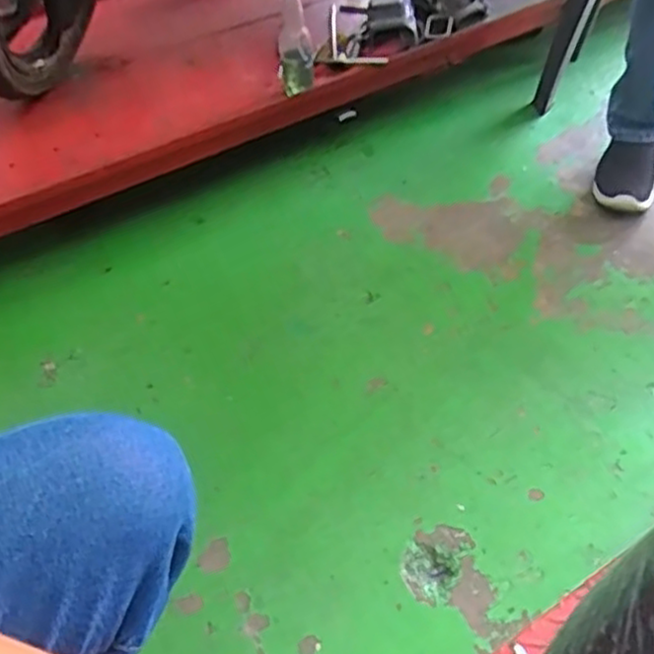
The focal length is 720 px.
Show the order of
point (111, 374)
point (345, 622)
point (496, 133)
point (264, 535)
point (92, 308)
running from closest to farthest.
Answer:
point (345, 622) < point (264, 535) < point (111, 374) < point (92, 308) < point (496, 133)

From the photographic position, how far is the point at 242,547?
0.855 meters

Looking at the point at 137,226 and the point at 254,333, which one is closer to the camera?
the point at 254,333

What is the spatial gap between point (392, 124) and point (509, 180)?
26.2 cm

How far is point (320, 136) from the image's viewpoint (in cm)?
135.7

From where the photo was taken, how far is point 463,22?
1.362 m

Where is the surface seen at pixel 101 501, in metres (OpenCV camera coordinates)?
(-0.130, 0.100, 0.422)

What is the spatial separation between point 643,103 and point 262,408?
30.05 inches

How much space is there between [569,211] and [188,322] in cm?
66.2

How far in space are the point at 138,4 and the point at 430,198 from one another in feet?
2.652

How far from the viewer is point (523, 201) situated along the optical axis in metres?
1.239

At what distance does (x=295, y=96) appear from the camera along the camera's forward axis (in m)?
1.265

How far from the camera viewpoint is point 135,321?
1112mm

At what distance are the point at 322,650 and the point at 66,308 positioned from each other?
693mm

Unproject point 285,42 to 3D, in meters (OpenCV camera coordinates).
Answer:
(-0.069, -0.475, 1.216)

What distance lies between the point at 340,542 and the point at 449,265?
19.83 inches

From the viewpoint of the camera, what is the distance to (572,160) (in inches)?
51.62

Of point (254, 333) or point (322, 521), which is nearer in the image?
point (322, 521)

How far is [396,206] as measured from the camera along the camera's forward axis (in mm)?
1266

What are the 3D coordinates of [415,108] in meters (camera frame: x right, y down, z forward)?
(0.175, -0.431, 1.419)

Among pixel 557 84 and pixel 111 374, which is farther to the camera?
pixel 557 84

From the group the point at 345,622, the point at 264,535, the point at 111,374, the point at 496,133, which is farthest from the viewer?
the point at 496,133

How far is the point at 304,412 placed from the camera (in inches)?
39.37
